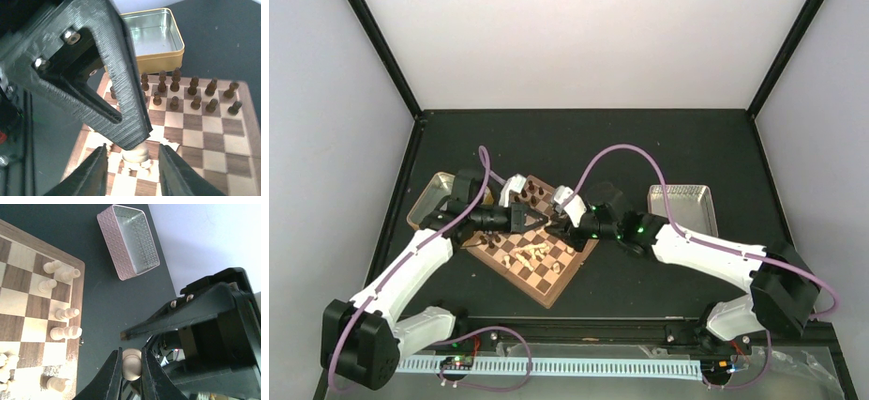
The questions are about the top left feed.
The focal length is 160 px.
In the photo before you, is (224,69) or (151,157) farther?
(224,69)

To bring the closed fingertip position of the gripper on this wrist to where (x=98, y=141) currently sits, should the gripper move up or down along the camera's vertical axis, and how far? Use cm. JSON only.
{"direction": "down", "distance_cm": 3.9}

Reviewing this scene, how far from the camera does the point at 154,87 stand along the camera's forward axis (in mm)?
320

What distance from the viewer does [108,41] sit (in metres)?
0.073

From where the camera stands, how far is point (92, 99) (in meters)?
0.104

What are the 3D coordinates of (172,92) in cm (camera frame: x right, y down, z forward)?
(8.5, -1.1, 30.8)

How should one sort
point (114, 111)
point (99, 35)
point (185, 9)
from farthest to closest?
1. point (185, 9)
2. point (114, 111)
3. point (99, 35)

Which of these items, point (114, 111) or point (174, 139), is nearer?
point (114, 111)

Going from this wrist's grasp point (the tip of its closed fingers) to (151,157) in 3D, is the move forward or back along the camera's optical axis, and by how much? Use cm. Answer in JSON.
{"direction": "forward", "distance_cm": 14.8}

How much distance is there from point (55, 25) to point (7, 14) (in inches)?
1.14

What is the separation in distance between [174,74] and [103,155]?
0.718 ft

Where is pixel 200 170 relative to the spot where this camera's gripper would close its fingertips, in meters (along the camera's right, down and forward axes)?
(0.098, 0.069, 0.129)

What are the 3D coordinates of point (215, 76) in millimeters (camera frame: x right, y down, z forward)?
(190, -48, 347)

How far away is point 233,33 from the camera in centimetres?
42.3

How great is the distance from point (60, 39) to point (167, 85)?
0.880 feet

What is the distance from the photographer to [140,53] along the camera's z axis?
1.385 ft

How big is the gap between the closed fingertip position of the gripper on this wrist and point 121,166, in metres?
0.163

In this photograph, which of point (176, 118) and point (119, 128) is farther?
point (176, 118)

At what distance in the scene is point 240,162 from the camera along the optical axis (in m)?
0.224

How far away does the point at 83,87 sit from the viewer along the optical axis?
0.113 m

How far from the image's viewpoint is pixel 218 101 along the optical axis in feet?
0.931

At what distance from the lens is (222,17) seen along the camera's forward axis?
469mm

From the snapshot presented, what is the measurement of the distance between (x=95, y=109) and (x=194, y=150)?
20.9 centimetres

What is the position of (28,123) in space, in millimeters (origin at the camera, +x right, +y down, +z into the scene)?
(-211, 52, 335)

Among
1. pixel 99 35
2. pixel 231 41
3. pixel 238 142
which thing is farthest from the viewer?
pixel 231 41

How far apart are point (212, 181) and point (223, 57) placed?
0.286 meters

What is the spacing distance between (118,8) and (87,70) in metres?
0.536
